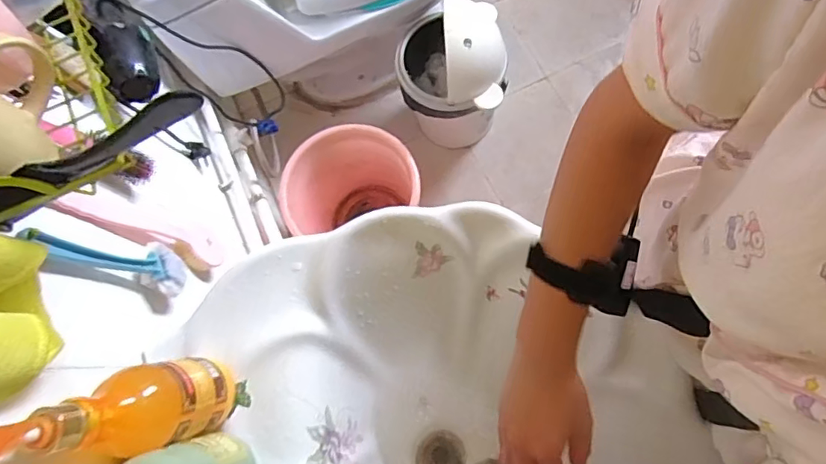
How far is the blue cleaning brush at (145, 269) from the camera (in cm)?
53.5
